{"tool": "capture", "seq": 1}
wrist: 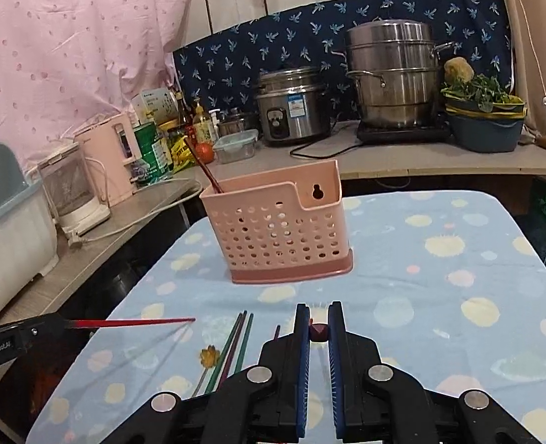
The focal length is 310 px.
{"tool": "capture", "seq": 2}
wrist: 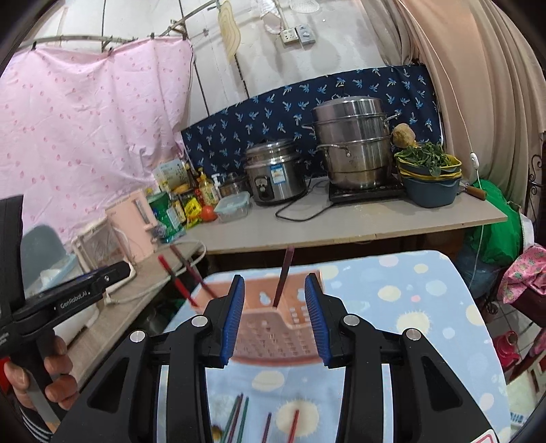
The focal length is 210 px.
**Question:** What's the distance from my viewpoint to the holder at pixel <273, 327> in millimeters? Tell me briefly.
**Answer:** Approximately 251 mm.

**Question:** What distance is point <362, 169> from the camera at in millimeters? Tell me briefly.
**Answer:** Depth: 650 mm.

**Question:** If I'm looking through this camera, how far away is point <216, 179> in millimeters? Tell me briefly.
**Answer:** It's 1176 mm away.

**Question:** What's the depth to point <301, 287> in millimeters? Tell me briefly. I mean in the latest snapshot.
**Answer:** It's about 293 mm away.

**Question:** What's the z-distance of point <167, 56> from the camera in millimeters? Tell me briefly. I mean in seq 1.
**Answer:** It's about 1250 mm away.

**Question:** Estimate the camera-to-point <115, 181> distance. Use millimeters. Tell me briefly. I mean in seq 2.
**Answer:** It's roughly 732 mm from the lens.

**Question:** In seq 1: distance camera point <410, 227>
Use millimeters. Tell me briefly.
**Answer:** 478 mm from the camera.

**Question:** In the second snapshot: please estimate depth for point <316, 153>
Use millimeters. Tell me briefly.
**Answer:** Roughly 1031 mm from the viewpoint.

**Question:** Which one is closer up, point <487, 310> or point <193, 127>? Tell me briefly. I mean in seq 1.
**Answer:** Pretty sure it's point <487, 310>.

